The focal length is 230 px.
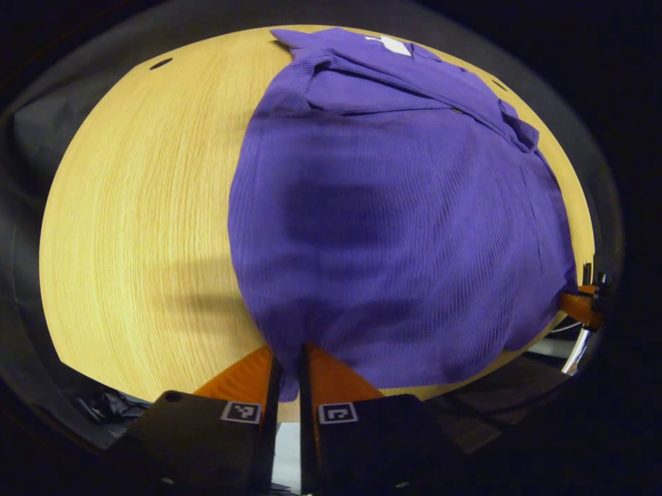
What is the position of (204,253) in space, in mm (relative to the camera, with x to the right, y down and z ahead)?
(-88, 4, 137)

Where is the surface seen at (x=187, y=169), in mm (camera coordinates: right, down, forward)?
(-115, -76, 144)

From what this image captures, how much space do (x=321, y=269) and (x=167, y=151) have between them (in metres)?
0.184

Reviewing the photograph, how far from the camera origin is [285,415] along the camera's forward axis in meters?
0.125

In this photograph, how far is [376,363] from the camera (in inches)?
5.29

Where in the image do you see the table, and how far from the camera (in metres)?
(138, 207), 0.134 metres

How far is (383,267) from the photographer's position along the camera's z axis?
0.472 feet

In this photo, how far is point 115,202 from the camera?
0.427 feet

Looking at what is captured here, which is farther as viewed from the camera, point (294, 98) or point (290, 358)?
point (294, 98)

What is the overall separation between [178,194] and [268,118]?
0.342 feet

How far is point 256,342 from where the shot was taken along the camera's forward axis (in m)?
0.133

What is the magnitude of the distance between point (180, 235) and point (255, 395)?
0.134 metres

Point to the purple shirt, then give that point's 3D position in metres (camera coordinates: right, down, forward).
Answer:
(400, 227), at (0.049, -0.016, 0.148)

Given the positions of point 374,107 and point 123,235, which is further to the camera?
point 374,107

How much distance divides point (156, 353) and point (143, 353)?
17mm

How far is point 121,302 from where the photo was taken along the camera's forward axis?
4.68 inches

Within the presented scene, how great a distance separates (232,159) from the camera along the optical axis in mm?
149

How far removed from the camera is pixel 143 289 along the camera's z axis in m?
0.125
